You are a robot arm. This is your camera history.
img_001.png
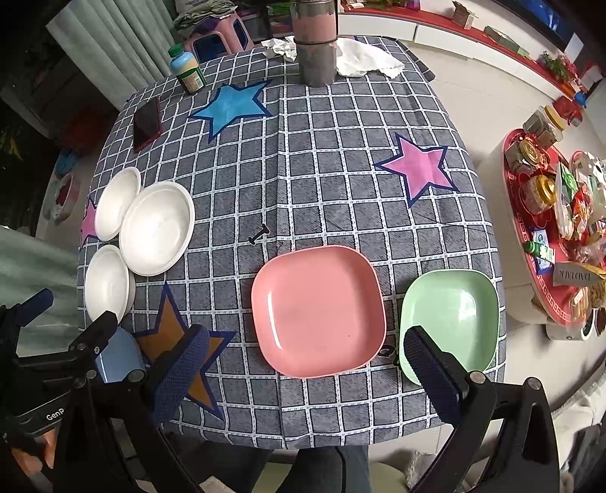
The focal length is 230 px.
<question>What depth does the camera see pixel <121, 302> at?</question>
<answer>28.2 cm</answer>
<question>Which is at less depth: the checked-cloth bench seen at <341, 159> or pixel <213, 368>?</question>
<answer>pixel <213, 368></answer>
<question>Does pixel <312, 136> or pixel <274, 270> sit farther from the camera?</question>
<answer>pixel <312, 136></answer>
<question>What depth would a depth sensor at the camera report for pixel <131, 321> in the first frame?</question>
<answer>28.7 cm</answer>
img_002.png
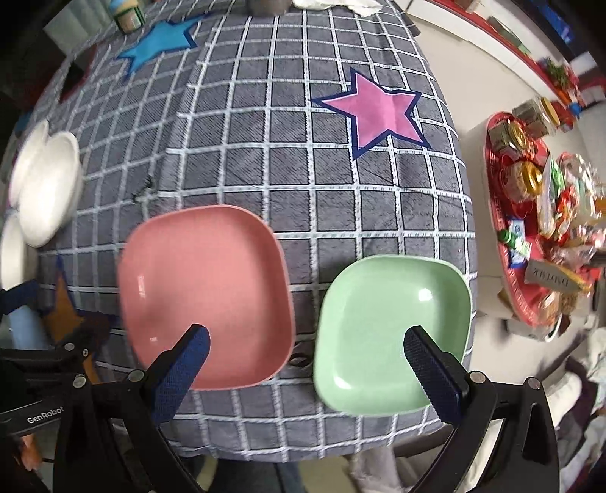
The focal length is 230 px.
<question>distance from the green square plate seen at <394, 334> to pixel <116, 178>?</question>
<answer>31.7 cm</answer>
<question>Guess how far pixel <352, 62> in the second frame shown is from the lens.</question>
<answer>20.1 cm</answer>
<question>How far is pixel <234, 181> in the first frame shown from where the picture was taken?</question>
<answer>31.5 cm</answer>
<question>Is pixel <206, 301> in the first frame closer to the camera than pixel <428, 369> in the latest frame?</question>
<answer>no</answer>
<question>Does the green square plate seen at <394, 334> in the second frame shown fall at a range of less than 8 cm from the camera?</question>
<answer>no</answer>
